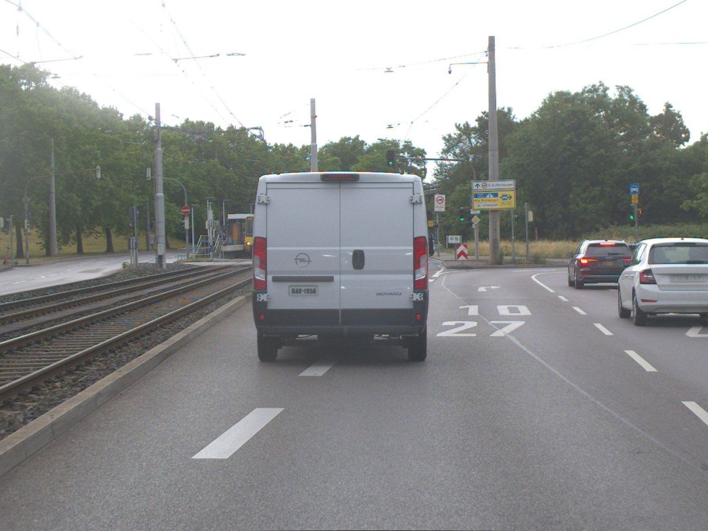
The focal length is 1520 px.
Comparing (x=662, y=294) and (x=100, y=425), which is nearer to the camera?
(x=100, y=425)

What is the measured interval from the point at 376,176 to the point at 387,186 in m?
0.17

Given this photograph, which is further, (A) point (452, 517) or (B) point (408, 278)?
(B) point (408, 278)

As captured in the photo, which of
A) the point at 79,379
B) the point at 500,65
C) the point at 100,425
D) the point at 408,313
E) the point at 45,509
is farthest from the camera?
the point at 500,65

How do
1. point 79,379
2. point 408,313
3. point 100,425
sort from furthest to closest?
point 408,313 > point 79,379 > point 100,425

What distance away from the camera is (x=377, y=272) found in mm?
16638

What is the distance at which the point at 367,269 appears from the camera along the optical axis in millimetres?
16642

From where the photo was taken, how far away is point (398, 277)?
1664 centimetres

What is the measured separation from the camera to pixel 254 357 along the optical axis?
17230 millimetres

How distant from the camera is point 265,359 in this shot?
17.0m

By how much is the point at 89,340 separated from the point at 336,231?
244 inches

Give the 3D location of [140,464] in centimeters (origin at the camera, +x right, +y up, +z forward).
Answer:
(-133, -124, 949)

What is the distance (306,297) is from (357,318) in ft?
2.01

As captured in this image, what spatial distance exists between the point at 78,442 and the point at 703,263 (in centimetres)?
1542

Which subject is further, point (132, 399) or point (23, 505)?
point (132, 399)

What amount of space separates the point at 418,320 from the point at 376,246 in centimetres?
92

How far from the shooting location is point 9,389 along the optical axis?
1404cm

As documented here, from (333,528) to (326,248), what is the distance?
30.3 ft

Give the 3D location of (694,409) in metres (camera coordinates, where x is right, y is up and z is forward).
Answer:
(2.79, -1.17, 12.39)

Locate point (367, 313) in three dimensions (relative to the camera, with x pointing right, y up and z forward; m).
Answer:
(0.15, -0.52, 16.65)

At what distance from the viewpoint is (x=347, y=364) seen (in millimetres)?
16461

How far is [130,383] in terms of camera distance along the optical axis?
14.3 meters

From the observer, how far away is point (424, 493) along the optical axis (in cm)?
850
